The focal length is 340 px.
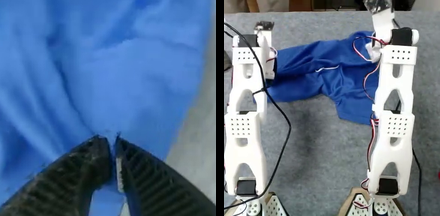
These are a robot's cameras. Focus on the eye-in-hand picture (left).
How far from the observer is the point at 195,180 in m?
0.227

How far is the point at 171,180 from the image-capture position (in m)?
0.106

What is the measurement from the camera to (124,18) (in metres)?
0.208

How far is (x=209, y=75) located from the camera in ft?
0.730

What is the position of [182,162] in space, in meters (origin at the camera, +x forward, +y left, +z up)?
(0.225, -0.050, -0.036)

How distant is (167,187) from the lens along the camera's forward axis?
0.338ft

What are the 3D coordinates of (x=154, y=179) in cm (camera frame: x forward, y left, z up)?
(10.8, -1.5, -2.3)

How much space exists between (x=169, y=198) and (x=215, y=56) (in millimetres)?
147

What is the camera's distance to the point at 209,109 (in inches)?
8.81

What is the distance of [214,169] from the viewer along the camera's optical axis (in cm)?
22.7

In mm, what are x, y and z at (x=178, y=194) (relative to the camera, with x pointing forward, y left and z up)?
(99, -20, -25)

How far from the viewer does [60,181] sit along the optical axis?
0.346 feet

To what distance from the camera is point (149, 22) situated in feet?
0.660
